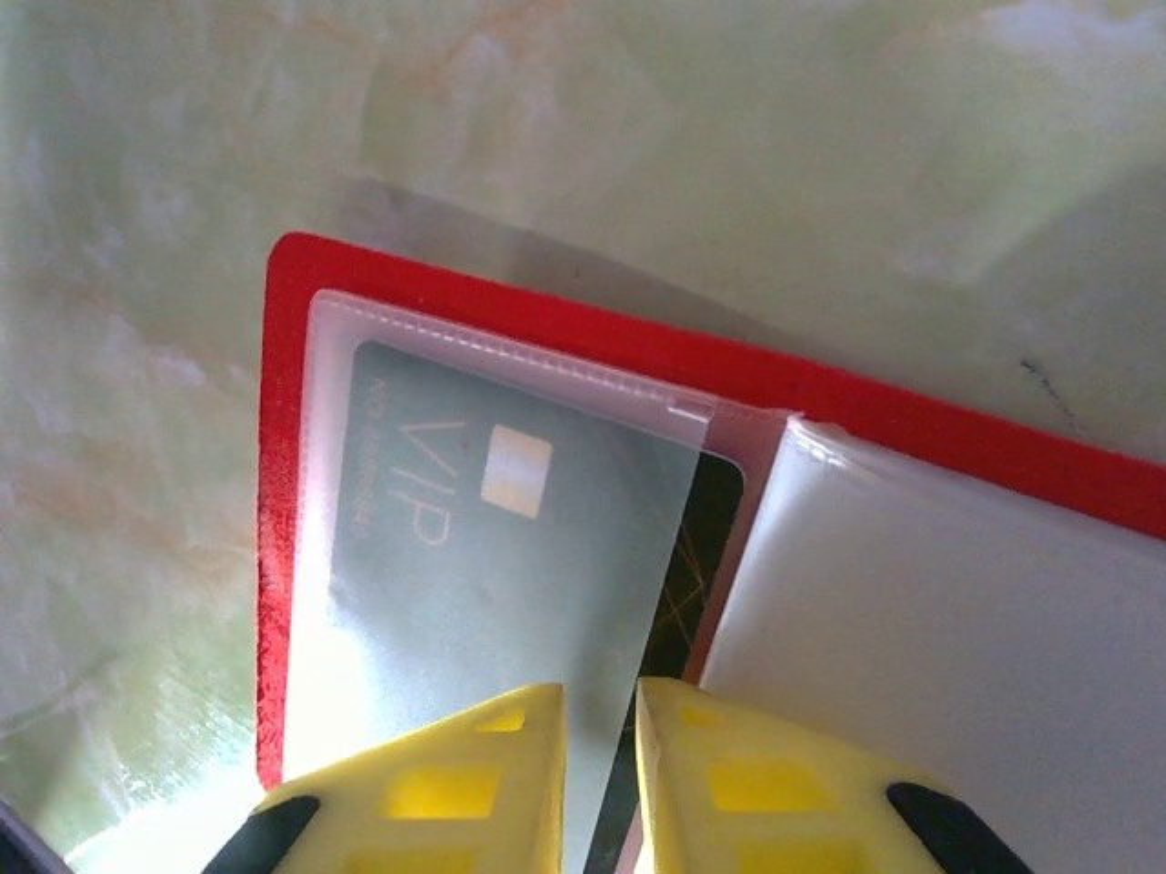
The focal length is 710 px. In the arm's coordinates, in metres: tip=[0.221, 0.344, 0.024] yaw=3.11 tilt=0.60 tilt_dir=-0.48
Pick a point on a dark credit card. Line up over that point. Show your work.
Dark credit card: at (478, 548)
Spot straight below the gripper: (610, 707)
Gap right in the picture ≈ -0.019 m
Gap up in the picture ≈ 0.020 m
Picture right, in the arm's axes = (cos(yaw), sin(yaw)) = (cos(3.11), sin(3.11)) = (-1.000, 0.032)
Picture up, in the arm's axes = (-sin(yaw), cos(yaw)) = (-0.032, -1.000)
Move = gap right × picture right + gap up × picture up = -0.019 × (-1.000, 0.032) + 0.020 × (-0.032, -1.000) = (0.018, -0.021) m
Goal = tip + move = (0.221, 0.344) + (0.018, -0.021) = (0.239, 0.323) m
Distance to move = √(0.018² + (-0.021)²) = 0.028 m
Already lined up (within 0.02 m)? 0.028 ≥ 0.02, so no
